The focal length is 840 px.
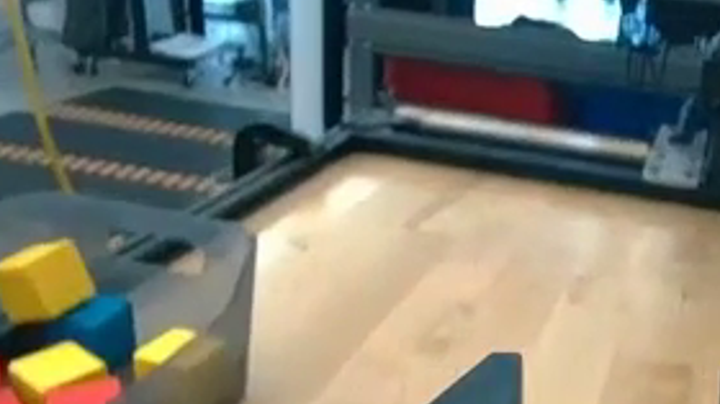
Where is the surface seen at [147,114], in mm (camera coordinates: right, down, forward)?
(-882, -370, 3915)

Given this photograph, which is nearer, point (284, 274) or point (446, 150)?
point (284, 274)

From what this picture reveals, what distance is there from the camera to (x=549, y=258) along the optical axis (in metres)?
0.601

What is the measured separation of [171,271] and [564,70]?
241.2 centimetres

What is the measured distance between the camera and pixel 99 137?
3601 millimetres

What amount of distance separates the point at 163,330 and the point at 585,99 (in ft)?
8.051

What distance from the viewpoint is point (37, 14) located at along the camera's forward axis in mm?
4745

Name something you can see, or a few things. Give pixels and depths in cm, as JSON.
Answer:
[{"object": "grey-bin blocks", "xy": [39, 346], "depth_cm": 45.6}]

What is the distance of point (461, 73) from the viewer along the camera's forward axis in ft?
9.790

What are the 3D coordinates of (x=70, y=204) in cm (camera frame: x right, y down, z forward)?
(-14.7, 0.3, 47.8)

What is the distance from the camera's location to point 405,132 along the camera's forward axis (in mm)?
872

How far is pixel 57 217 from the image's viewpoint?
1.574ft

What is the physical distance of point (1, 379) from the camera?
1.438 ft

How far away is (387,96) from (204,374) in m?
2.769

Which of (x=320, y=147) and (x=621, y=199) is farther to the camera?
(x=320, y=147)

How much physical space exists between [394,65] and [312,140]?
2349mm

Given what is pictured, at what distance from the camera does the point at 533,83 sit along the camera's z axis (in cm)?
283.6

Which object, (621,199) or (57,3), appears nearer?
(621,199)
